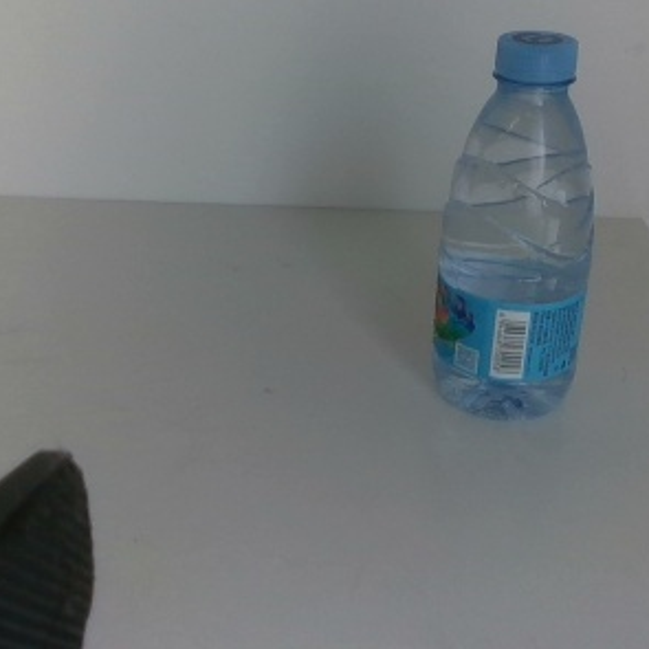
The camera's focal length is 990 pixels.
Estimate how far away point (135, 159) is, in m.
0.646
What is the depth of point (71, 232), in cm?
61.7
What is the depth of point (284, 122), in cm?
63.6
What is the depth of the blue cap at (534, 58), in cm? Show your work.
Actual span ≈ 3.1 cm
Edge pixels: (496, 58), (577, 58)
Apparent span = 577 − 496 = 81 px
Depth = focal length × actual span / apparent span = 990 × 3.1 / 81 = 37.9 cm
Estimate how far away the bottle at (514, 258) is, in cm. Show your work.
Actual span ≈ 16.7 cm
Edge pixels: (499, 419), (537, 33)
Apparent span = √((537 − 499)² + (419 − 33)²) = 388 px
Depth = focal length × actual span / apparent span = 990 × 16.7 / 388 = 42.6 cm
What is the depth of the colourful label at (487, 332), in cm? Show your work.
Actual span ≈ 6.1 cm
Edge pixels: (437, 326), (576, 343)
Apparent span = √((576 − 437)² + (343 − 326)²) = 140 px
Depth = focal length × actual span / apparent span = 990 × 6.1 / 140 = 43.1 cm
